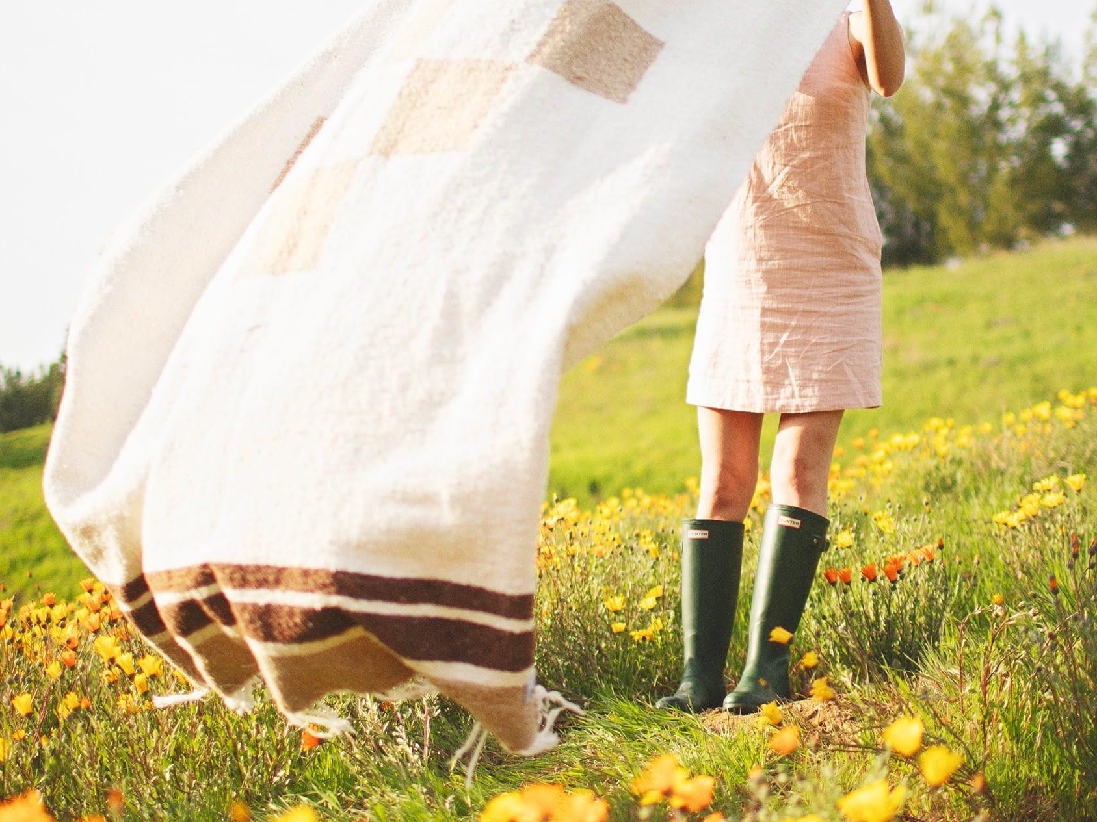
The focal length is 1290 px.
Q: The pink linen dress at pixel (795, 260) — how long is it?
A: 81 cm.
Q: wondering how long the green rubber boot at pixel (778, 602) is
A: 40 cm.
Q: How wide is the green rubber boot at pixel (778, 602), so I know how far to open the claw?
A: 10 cm.
